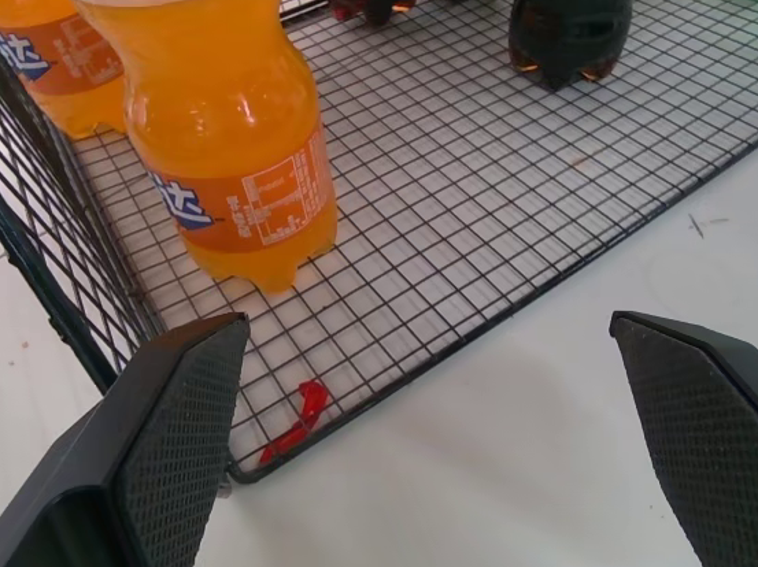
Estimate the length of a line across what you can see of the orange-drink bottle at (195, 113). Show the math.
True span ≈ 6.1 cm
Edge pixels: (126, 129), (316, 86)
Span in pixels = sqrt((316 - 126)^2 + (129 - 86)^2) = 195 px
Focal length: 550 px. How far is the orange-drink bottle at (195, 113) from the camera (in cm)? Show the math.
Distance from the camera = focal length * true span / span in pixels = 550 * 6.1 / 195 = 17.2 cm
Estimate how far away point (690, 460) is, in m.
0.08
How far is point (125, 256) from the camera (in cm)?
23.8
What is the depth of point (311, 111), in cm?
18.0
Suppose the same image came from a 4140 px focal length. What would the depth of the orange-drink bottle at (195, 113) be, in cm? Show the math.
Distance from the camera = focal length * true span / span in pixels = 4140 * 6.1 / 195 = 129.5 cm
